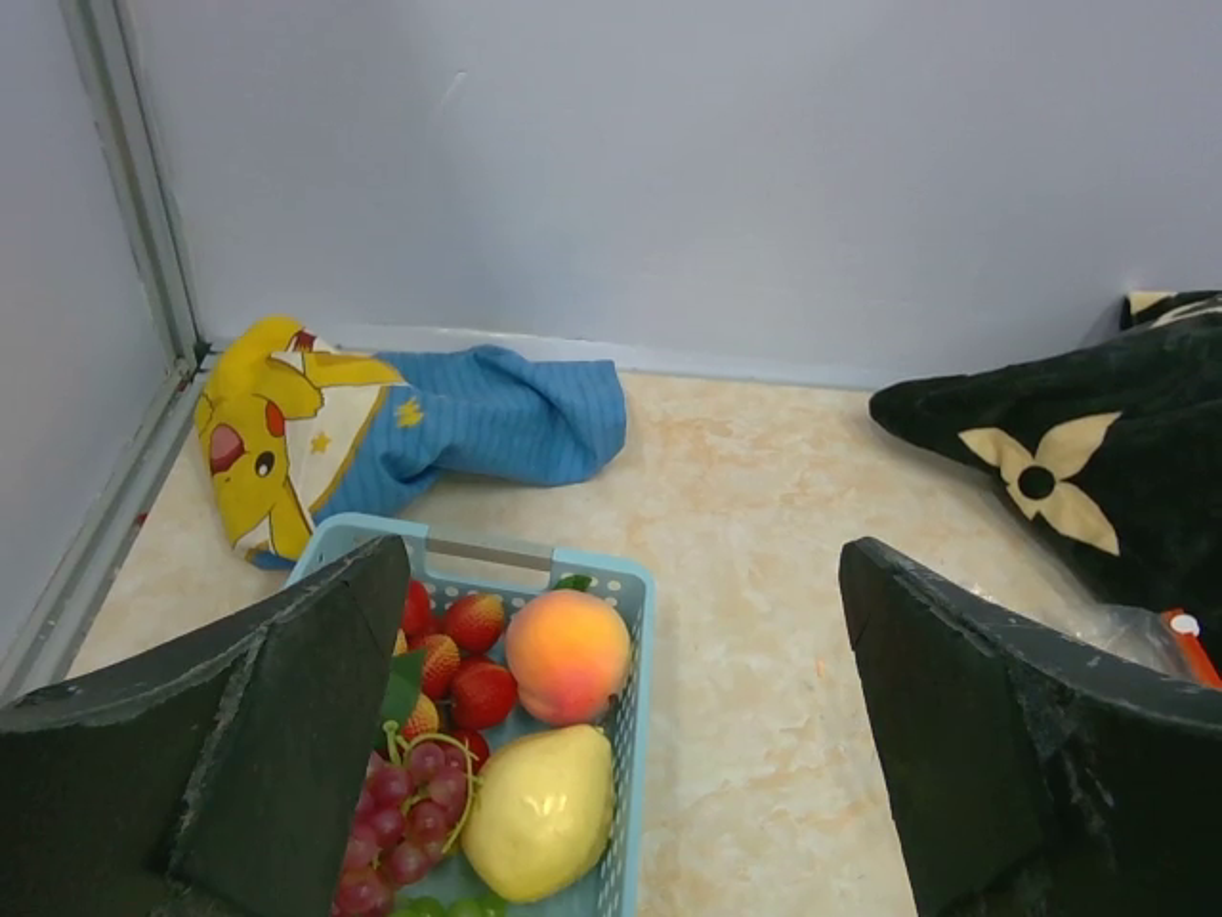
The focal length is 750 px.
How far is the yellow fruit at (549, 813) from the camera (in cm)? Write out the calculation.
True size ≈ 6.8 cm
Opposite edges: (477, 791), (608, 832)
Apparent size = √((608 − 477)² + (832 − 791)²) = 137 px
Depth = focal length × true size ÷ apparent size = 750 × 6.8 ÷ 137 = 37.2 cm
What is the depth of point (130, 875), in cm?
7.0
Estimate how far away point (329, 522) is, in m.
0.454
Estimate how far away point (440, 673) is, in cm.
41.6
